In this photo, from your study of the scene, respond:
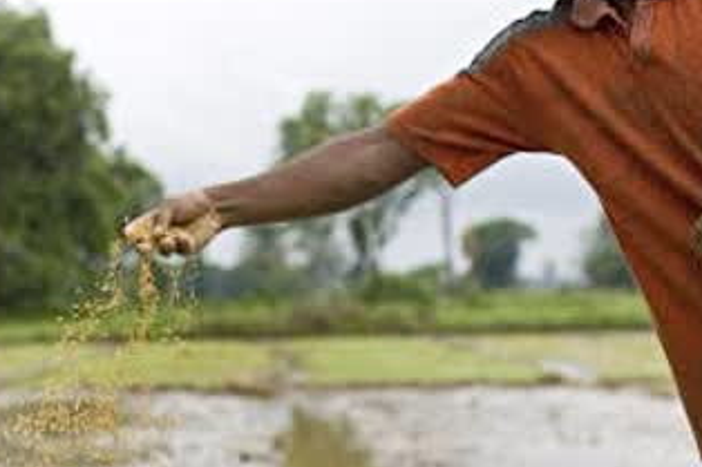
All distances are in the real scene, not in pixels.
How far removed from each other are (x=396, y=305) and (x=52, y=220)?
457 inches

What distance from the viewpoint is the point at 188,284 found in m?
2.61

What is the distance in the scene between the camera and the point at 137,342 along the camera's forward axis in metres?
2.56

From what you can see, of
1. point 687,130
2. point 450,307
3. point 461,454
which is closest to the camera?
point 687,130

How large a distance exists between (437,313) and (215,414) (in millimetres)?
21974

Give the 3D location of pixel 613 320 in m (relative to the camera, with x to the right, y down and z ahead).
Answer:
(5.40, 1.83, 32.47)

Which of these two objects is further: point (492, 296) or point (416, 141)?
point (492, 296)

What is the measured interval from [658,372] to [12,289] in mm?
25642

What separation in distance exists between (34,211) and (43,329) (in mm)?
10369

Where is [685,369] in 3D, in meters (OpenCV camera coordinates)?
(0.43, 0.18, 2.06)

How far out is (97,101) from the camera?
1738 inches

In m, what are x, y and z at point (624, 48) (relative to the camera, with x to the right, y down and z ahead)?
(0.34, -0.23, 2.02)

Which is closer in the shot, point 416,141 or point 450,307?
point 416,141

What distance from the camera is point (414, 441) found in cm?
1115

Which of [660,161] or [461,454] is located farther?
[461,454]

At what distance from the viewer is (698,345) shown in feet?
6.66

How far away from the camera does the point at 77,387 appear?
2836mm

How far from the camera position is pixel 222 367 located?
802 inches

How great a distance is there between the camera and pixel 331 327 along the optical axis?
31.8 meters

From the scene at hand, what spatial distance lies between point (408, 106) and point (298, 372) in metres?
17.3

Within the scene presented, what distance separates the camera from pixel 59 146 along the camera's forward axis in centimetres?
4302

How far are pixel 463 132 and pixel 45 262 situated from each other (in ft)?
130

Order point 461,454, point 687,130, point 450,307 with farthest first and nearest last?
point 450,307
point 461,454
point 687,130
